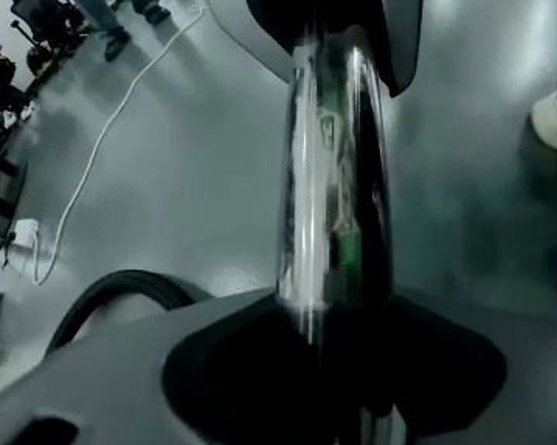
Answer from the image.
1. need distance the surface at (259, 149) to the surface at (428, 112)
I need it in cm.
32.1 centimetres
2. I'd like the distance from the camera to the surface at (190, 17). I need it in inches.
30.8 inches
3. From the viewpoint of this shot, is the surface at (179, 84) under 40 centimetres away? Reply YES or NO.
NO
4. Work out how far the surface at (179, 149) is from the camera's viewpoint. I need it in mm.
494 millimetres
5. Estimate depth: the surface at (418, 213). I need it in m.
0.301 metres
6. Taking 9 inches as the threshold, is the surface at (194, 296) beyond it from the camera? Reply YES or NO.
YES
